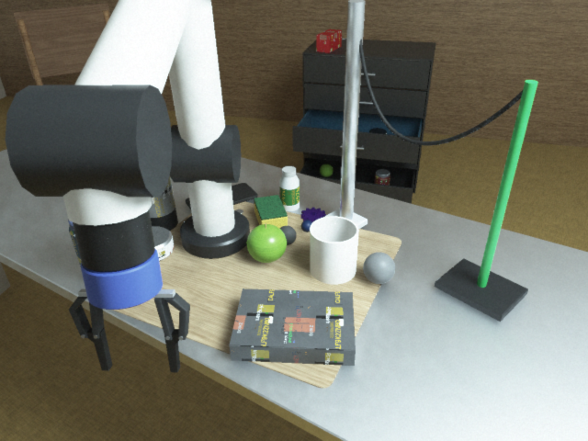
[INFO] deeper object, the mug at 333,255 vs the sponge at 270,210: The sponge.
[INFO] point 323,277 depth value: 88.7 cm.
[INFO] the bottle at 289,188 camera distance: 107.4 cm.
[INFO] the book at 294,327 z-depth: 75.6 cm.
